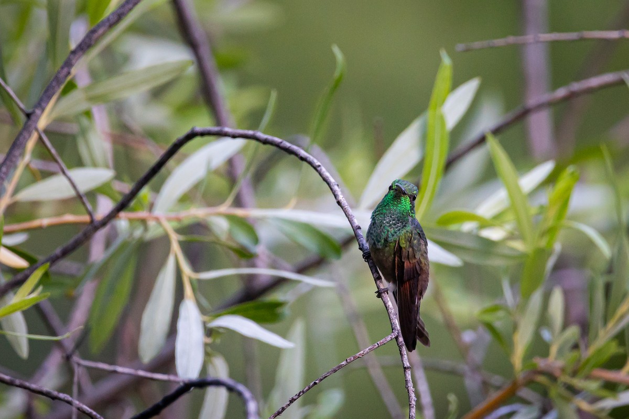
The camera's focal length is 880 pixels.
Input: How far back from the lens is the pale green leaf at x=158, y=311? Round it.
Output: around 18 inches
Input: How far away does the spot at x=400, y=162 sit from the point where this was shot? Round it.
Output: around 19 inches
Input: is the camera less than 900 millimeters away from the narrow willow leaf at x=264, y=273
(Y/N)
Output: Y
